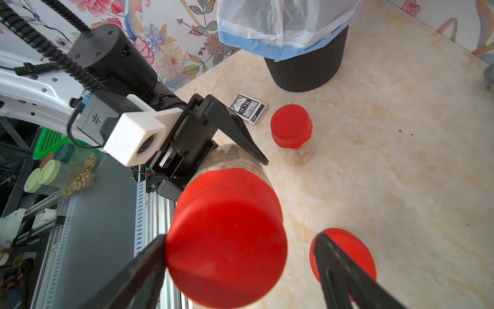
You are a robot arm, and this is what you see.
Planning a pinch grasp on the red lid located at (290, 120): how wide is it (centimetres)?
6.7 cm.
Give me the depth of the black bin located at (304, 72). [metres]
0.392 m.
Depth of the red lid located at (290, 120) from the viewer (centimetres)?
29.5 cm.
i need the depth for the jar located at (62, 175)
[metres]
0.609 m.
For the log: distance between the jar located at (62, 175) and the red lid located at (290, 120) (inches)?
31.2 in.
